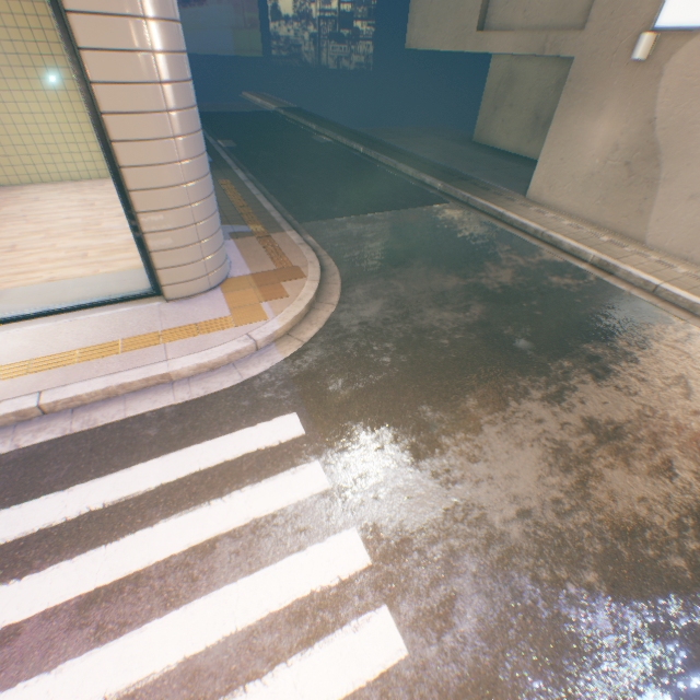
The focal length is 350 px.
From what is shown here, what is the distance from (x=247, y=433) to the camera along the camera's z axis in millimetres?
4039

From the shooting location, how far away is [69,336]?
4.88m

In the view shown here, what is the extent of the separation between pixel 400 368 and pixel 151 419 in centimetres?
323

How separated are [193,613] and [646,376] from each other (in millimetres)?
6223

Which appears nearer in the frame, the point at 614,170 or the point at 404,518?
the point at 404,518

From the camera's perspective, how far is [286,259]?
22.7 ft

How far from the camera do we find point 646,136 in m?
7.63

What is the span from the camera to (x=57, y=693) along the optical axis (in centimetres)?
238

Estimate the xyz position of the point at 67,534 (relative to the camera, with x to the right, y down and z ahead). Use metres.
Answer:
(-2.54, 1.66, 3.14)

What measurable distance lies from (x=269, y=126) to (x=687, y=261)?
64.8ft

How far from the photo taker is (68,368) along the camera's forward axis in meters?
4.42

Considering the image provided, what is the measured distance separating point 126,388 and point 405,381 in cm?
355

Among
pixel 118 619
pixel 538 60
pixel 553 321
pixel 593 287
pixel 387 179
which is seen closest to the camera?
pixel 118 619

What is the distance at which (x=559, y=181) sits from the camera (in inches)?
376

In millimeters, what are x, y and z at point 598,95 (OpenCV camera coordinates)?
(5854, -5983, 8234)

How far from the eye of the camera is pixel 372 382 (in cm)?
475

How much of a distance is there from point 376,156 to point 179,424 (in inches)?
539

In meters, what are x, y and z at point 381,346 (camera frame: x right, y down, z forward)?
(0.48, -0.06, 5.34)

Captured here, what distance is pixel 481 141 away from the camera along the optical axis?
55.0 feet

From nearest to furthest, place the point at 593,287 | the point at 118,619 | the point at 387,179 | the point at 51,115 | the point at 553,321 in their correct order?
1. the point at 118,619
2. the point at 553,321
3. the point at 593,287
4. the point at 51,115
5. the point at 387,179

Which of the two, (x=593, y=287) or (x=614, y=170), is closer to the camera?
(x=593, y=287)

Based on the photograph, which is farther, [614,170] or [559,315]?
[614,170]

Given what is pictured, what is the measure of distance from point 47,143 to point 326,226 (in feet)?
25.6
